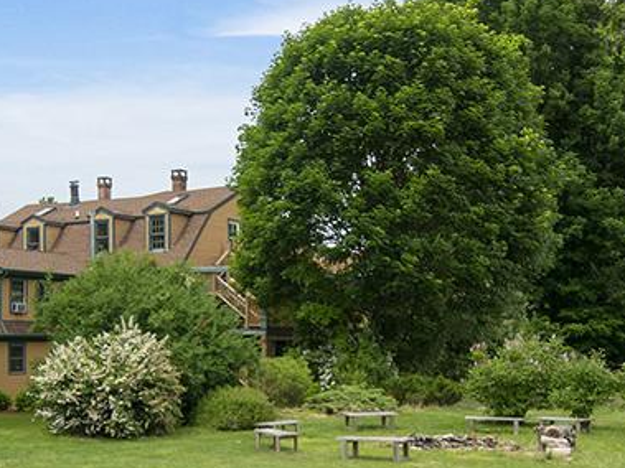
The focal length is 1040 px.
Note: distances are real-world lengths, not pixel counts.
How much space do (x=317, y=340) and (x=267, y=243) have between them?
433 cm

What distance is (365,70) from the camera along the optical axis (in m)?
34.6

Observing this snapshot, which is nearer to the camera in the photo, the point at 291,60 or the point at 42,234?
the point at 291,60

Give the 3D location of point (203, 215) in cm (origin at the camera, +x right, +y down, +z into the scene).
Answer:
(-460, -80, 4376)

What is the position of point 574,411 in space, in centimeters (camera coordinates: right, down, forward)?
(588, 403, 2454)

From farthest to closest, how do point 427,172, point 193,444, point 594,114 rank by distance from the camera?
point 594,114
point 427,172
point 193,444

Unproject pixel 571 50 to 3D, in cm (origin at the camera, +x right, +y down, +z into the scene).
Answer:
(966, -694, 4115)

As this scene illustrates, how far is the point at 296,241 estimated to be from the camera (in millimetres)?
33993

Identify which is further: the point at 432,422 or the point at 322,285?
the point at 322,285

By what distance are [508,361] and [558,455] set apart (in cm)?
662

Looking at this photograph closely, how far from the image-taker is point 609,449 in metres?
20.7

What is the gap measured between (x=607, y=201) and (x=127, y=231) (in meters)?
19.4

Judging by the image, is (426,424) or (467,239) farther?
(467,239)

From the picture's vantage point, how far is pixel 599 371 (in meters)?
24.3

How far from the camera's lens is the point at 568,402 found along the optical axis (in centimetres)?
2426

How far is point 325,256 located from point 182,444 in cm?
1354

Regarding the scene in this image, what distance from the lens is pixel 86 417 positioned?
23.4m

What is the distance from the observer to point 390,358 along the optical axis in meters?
33.8

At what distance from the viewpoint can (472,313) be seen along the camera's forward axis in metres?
36.1

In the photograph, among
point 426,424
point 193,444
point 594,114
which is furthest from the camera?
point 594,114

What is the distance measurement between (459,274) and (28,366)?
15.6m

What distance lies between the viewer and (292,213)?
3365 cm

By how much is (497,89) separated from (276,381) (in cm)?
1275
